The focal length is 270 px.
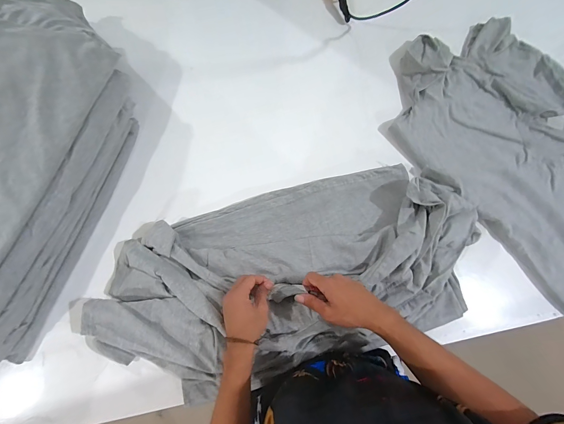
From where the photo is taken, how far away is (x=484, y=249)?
0.623 m

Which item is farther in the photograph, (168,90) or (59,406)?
(168,90)

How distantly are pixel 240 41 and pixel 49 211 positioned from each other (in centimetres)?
63.2

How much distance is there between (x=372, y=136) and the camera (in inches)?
26.14

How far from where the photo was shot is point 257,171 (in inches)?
26.79

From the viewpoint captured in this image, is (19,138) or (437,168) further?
(437,168)

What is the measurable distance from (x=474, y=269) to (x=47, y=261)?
90.3 centimetres

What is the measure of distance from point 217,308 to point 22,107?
0.498 m

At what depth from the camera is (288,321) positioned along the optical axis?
51.0cm

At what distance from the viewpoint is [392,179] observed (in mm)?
619

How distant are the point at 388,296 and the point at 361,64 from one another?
61.0cm

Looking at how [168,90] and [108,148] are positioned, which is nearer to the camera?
[108,148]

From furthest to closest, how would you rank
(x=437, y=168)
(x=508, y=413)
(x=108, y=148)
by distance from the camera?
1. (x=437, y=168)
2. (x=108, y=148)
3. (x=508, y=413)

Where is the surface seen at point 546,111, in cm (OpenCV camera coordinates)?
(64.3, -24.5, 65.3)

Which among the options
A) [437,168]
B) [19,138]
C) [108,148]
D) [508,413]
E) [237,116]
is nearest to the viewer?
[508,413]

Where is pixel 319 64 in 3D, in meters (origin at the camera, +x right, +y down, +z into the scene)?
(0.101, -0.391, 0.711)

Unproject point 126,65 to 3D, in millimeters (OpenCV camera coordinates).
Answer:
(-390, -366, 670)

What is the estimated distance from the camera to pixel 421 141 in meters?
0.653

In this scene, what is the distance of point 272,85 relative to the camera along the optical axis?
71.0cm

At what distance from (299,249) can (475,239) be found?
0.385m

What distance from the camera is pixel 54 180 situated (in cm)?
48.9

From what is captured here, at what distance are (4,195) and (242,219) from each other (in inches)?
15.96

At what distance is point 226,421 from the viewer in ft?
1.249
